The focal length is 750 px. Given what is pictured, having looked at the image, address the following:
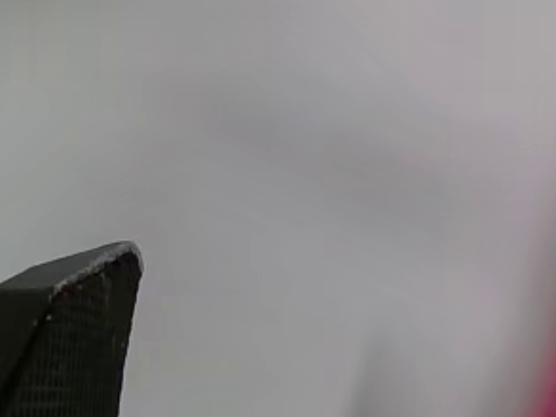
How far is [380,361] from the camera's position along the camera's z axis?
0.15 metres

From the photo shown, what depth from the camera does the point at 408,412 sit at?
0.475ft

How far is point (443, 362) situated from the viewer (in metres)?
0.15

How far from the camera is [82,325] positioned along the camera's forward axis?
8.1 cm

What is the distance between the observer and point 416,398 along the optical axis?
0.15 metres

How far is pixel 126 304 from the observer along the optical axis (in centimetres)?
9.8

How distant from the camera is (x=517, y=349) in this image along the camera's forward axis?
0.487ft

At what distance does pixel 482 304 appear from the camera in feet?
0.50

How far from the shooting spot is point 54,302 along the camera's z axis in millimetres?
74
